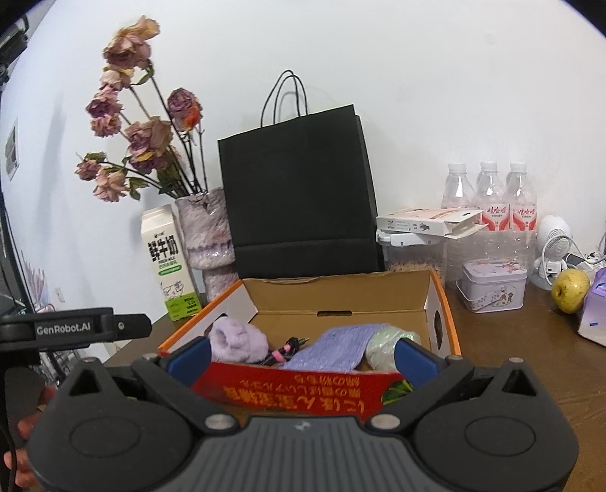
Taking depth into account, what's the distance between the folded lilac cloth at column 341, row 346 and the fluffy lilac headband at column 237, row 339? 12.3 centimetres
Say the depth of pixel column 375, row 453. 4.5 centimetres
What's the distance to the fluffy lilac headband at column 237, row 339 from the camera position? 32.3 centimetres
Camera-to-folded lilac cloth at column 341, row 346 range? 31.7 centimetres
Depth reading at pixel column 193, row 144? 56.1 centimetres
How do pixel column 95, row 304 and pixel column 262, row 108 compare, which is closer to the camera? Pixel column 262, row 108
